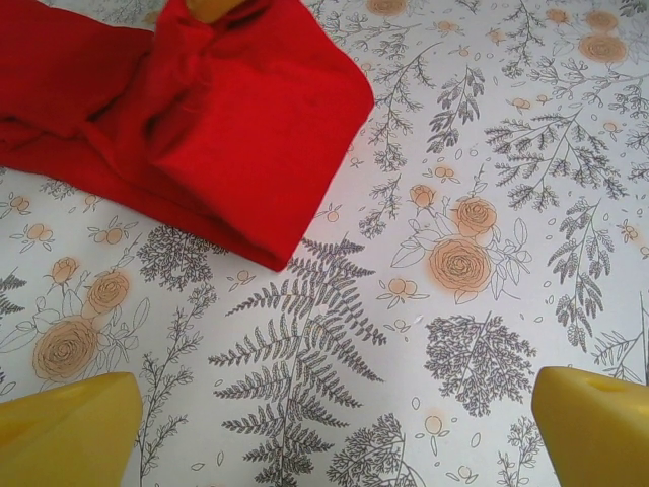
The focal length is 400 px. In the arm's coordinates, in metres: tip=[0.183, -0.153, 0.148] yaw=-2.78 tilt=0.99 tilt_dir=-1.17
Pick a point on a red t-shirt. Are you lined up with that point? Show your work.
Red t-shirt: pixel (244, 142)
Spot straight below the gripper: (353, 437)
Gap right in the image ≈ -0.055 m
Gap up in the image ≈ 0.153 m
Image right, in the arm's axes = (cos(yaw), sin(yaw)) = (cos(-2.78), sin(-2.78)) = (-0.935, -0.354)
Image up, in the arm's axes = (-sin(yaw), cos(yaw)) = (0.354, -0.935)
Move = gap right × image right + gap up × image up = -0.055 × (-0.935, -0.354) + 0.153 × (0.354, -0.935) = (0.106, -0.124) m
Goal = tip + move = (0.183, -0.153) + (0.106, -0.124) = (0.289, -0.277) m
Length of the move = √(0.106² + (-0.124)²) = 0.163 m
Lined up (within 0.02 m)? 0.163 ≥ 0.02, so no
